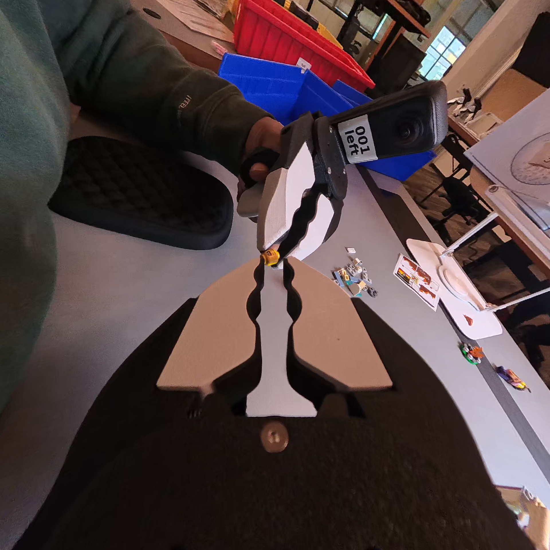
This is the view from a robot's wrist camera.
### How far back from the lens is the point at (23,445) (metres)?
0.134 m

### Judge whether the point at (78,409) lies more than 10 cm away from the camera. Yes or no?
yes

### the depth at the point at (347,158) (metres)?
0.227 m

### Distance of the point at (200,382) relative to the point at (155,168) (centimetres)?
28.5 cm

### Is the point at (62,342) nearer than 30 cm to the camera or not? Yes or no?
yes

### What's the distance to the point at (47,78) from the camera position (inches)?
7.0 in

